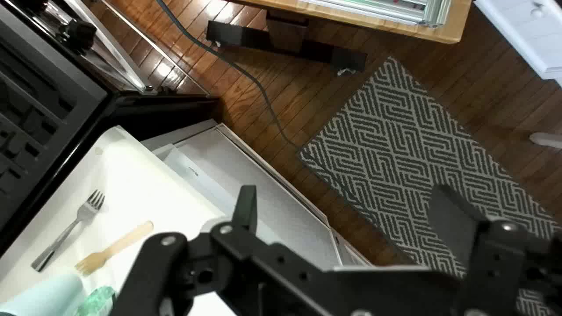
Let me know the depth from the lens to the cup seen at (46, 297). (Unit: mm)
Roughly 482 mm
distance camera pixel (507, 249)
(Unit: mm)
Roughly 98 mm
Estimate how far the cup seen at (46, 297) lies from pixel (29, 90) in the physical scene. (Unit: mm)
Roughly 319 mm
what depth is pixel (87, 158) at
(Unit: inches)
Roughly 20.3 in
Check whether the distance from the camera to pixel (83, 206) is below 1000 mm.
Yes
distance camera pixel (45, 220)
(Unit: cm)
Roughly 53.8 cm
